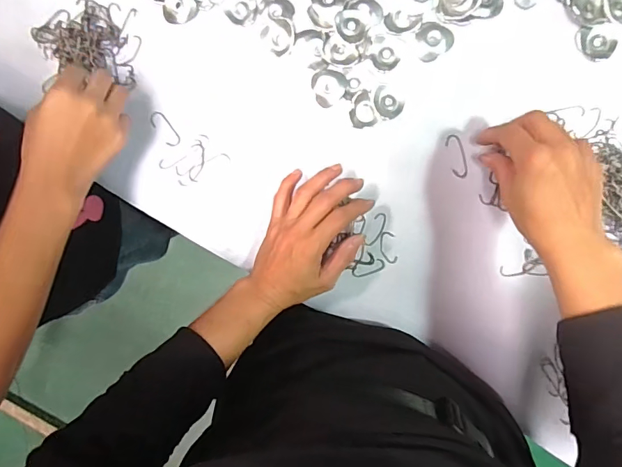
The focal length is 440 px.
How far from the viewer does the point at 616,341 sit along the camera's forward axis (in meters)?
0.291

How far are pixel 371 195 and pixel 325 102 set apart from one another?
0.103 metres

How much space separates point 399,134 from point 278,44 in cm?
15.0

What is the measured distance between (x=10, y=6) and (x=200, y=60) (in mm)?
221

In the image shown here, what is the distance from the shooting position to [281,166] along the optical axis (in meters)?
0.450

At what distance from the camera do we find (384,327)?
1.455ft

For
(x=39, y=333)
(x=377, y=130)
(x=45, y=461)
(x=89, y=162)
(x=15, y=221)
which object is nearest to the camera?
(x=45, y=461)

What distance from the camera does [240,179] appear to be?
458 millimetres

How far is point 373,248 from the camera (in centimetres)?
44.5

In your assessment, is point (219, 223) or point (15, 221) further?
point (219, 223)

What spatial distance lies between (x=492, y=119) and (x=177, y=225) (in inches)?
13.21

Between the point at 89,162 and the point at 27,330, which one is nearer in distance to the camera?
the point at 27,330

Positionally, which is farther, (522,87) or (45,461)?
(522,87)

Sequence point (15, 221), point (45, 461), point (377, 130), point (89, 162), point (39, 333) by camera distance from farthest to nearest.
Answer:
point (39, 333) → point (377, 130) → point (89, 162) → point (15, 221) → point (45, 461)

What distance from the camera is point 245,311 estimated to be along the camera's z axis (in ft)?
1.306

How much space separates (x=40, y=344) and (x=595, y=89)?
1574mm

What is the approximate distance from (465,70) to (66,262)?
0.442 meters

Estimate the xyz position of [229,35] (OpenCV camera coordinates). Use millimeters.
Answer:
(-82, -199, 438)

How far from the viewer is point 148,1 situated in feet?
1.470

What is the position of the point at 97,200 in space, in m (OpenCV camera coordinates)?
(-0.228, -0.035, 0.464)

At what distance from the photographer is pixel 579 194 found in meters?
0.320

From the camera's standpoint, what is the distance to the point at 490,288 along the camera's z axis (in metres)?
0.436

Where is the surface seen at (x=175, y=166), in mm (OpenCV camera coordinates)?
(-144, -71, 461)
